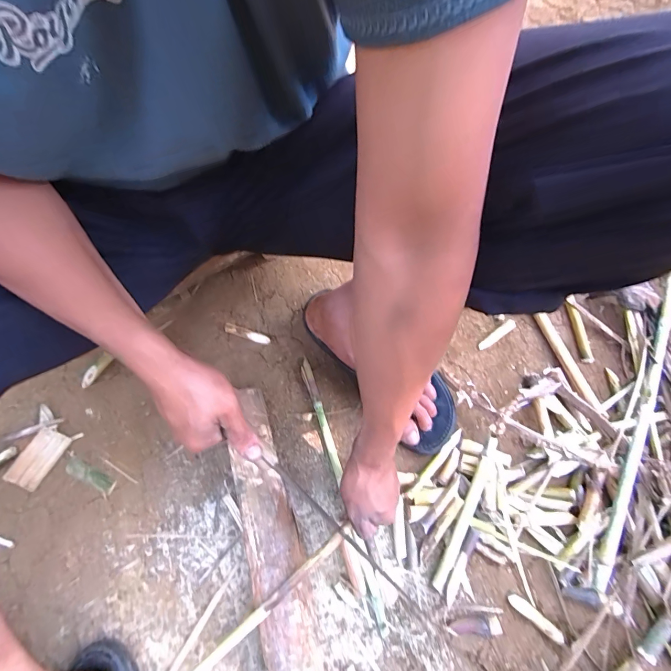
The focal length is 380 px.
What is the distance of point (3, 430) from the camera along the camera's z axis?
576mm

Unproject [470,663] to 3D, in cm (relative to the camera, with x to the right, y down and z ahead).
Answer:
(15.8, 38.5, 44.8)

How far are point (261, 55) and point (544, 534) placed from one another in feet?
1.91

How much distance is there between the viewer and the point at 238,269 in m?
0.65

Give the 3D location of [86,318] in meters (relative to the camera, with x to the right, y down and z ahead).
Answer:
(-0.199, -0.013, 0.305)

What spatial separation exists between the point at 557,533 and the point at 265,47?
0.59 metres

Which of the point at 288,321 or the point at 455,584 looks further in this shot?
the point at 288,321

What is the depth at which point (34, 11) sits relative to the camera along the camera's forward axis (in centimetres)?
15.1

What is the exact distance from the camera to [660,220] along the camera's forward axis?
0.22 metres

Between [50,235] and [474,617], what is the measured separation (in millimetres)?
588

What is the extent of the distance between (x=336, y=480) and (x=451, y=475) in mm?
156

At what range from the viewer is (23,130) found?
21.3cm

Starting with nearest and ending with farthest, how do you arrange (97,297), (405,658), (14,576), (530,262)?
(530,262)
(97,297)
(405,658)
(14,576)

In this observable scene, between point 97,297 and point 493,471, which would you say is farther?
point 493,471

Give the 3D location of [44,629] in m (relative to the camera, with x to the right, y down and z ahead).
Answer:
(-0.365, 0.368, 0.479)

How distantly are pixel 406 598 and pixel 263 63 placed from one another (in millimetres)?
556

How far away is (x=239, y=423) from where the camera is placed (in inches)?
14.02

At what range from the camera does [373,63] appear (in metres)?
0.17

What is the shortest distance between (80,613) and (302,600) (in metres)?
0.29

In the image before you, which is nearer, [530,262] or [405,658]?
[530,262]

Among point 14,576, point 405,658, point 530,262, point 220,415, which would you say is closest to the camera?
point 530,262

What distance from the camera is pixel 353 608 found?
18.70 inches

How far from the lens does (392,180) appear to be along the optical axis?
0.20 m
